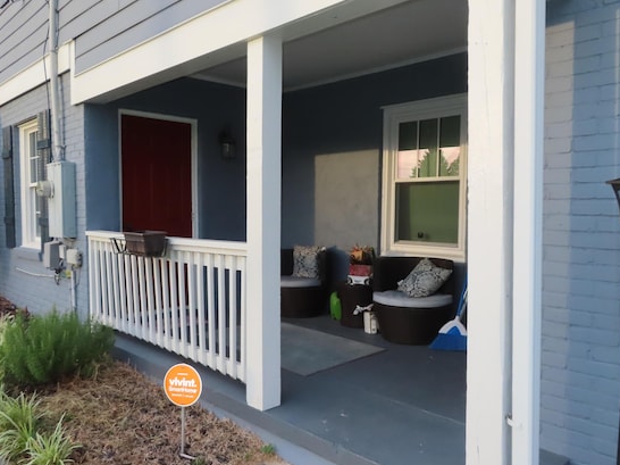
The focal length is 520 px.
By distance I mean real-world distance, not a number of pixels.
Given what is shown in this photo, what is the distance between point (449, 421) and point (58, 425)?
6.74 ft

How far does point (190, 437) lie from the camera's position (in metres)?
2.91

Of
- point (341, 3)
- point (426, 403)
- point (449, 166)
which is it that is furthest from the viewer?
point (449, 166)

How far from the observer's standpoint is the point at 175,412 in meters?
3.24

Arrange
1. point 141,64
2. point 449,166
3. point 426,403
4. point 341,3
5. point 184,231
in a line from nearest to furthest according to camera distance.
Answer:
point 341,3, point 426,403, point 141,64, point 449,166, point 184,231

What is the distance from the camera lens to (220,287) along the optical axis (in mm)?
3239

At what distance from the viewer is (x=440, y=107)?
14.7 ft

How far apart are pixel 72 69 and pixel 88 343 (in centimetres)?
255

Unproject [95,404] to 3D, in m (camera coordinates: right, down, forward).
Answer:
(-1.35, 1.08, 3.27)

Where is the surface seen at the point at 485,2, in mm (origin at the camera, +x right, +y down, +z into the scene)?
(643, -842, 1942)

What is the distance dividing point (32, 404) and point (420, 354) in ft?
8.61

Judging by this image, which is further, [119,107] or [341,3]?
[119,107]

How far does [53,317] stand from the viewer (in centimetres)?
371

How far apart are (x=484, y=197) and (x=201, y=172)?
13.3ft

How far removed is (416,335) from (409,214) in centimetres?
120

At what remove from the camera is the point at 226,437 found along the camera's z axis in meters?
2.90

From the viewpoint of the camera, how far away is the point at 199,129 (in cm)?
550

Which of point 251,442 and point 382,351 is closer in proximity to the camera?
point 251,442

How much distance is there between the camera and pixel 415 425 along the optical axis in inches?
104

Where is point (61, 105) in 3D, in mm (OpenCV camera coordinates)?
(-2357, -1208, 4940)

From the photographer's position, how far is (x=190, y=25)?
3.34 metres

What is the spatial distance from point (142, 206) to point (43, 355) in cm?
207

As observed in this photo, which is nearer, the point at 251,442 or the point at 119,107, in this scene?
the point at 251,442
